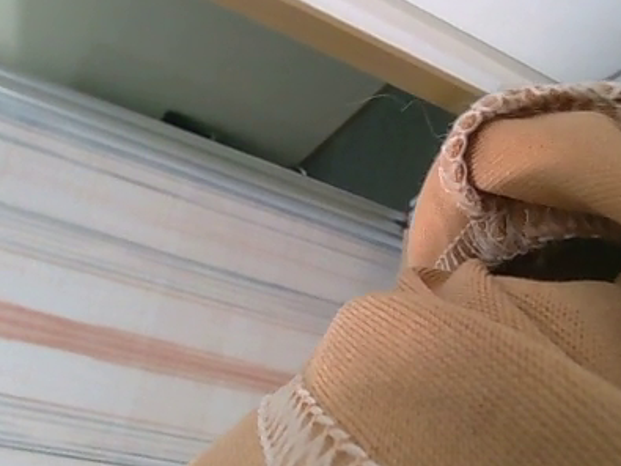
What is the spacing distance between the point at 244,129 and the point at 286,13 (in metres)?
3.127

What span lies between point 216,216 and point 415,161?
193.8 cm

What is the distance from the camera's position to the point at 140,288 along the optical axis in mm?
734

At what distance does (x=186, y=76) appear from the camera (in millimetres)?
3338

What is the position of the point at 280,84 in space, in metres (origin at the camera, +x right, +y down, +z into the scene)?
(-0.151, -0.779, 3.264)

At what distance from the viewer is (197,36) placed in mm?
3031

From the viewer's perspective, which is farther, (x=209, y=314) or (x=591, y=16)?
(x=209, y=314)

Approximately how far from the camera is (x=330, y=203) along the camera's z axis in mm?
838

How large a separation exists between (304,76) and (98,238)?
2.587m

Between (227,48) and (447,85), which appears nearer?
(447,85)

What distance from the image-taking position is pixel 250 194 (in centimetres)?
81.6

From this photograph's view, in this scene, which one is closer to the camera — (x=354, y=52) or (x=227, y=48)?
(x=354, y=52)

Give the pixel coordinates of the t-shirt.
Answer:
[568,405]

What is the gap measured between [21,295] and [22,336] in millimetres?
43

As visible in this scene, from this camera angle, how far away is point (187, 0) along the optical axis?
2817mm

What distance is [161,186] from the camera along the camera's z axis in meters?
0.774

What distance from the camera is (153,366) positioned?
0.716 metres

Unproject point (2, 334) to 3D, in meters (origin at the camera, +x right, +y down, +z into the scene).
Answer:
(-0.317, 0.105, 0.666)
